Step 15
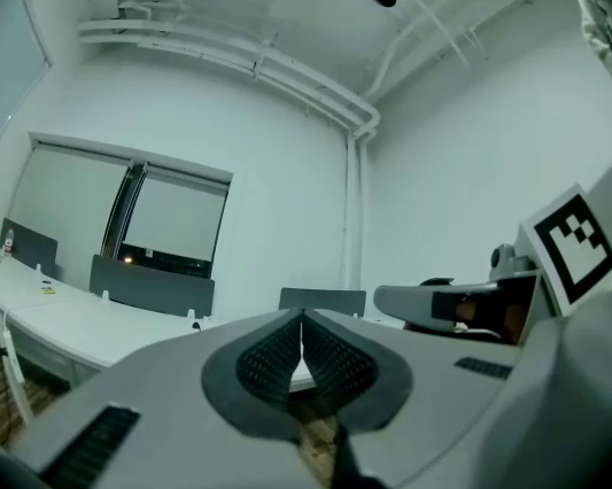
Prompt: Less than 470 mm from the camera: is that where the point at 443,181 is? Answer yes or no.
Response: No.

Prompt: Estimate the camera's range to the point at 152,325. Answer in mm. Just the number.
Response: 635

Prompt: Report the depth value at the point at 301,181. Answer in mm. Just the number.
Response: 1439

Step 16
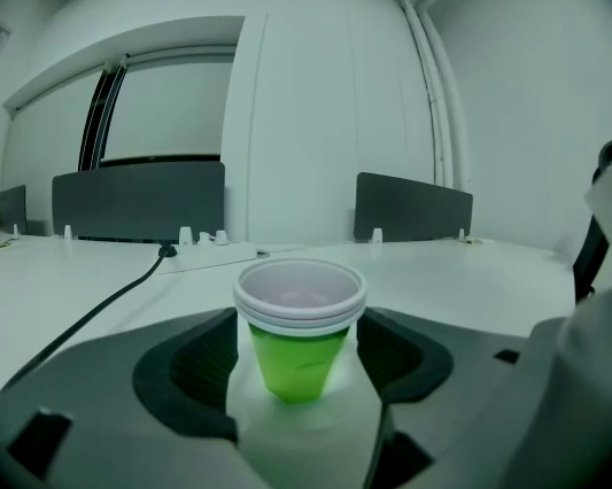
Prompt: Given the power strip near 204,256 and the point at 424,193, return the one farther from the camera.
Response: point at 424,193

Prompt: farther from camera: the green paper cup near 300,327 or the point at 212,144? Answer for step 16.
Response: point at 212,144

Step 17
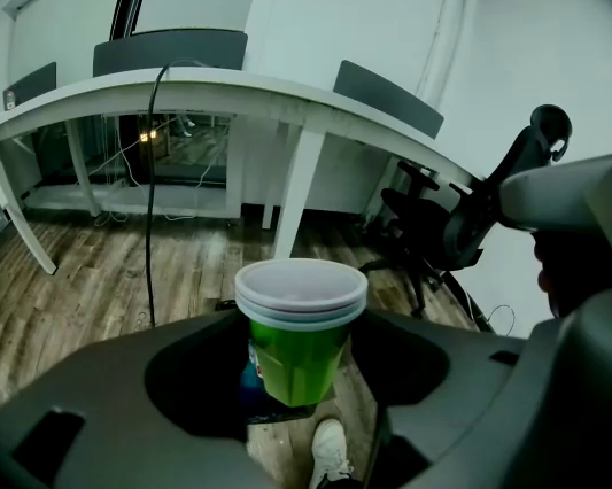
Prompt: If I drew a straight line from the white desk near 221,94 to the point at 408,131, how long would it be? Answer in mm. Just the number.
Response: 381

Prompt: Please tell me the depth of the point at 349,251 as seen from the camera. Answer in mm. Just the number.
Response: 1148

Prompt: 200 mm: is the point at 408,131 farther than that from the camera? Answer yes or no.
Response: Yes.

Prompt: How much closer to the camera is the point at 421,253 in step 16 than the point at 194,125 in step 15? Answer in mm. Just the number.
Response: 527

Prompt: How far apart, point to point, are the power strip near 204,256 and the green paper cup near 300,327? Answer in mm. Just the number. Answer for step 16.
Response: 328

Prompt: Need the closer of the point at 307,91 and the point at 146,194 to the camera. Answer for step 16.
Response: point at 146,194

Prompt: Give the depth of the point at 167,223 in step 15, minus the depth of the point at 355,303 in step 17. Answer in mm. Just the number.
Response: 981

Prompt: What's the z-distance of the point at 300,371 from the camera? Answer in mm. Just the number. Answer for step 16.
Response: 79

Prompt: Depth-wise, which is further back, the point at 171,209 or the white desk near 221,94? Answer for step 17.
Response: point at 171,209

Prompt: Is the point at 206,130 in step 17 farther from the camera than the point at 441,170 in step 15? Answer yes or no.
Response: Yes.

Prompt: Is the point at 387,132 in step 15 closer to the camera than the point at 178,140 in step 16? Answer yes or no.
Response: No.

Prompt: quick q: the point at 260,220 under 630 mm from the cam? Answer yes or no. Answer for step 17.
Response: No.

